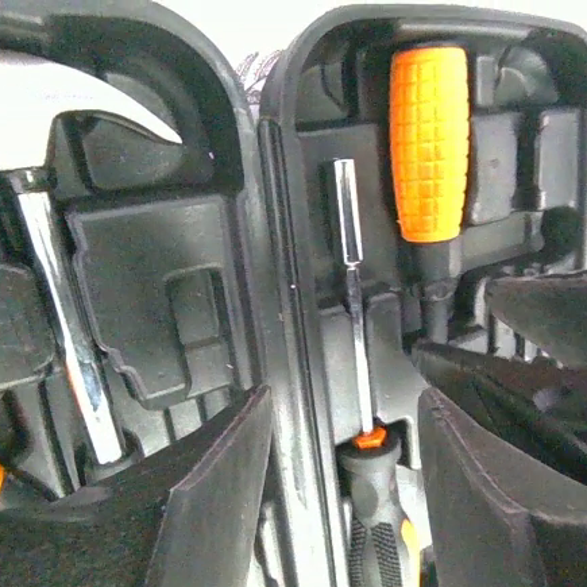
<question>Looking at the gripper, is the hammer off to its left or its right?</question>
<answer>left</answer>
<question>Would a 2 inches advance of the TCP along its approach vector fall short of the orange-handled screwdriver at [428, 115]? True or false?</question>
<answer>true</answer>
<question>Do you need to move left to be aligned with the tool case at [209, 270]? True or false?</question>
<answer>true</answer>
